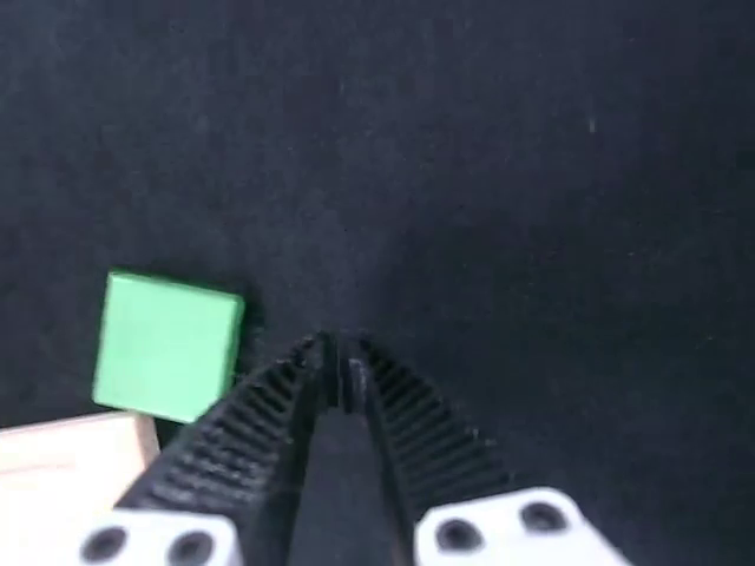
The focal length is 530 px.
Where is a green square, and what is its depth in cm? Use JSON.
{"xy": [169, 336], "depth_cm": 14.3}
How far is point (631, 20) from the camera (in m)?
0.134
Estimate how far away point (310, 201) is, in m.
0.144
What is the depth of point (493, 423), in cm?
14.2
